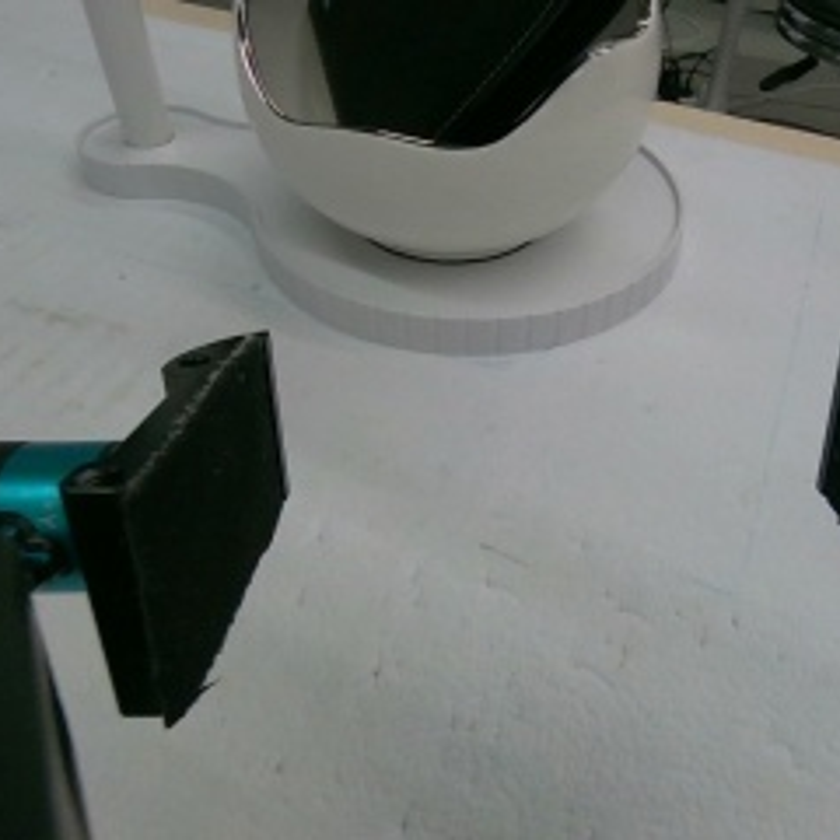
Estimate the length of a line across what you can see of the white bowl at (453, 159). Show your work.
True size ≈ 11.7 cm
Opposite edges: (257, 131), (642, 131)
Size in pixels = 642 - 257 = 385 px
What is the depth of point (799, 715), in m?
0.170
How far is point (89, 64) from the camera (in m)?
0.409
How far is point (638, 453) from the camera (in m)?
0.224
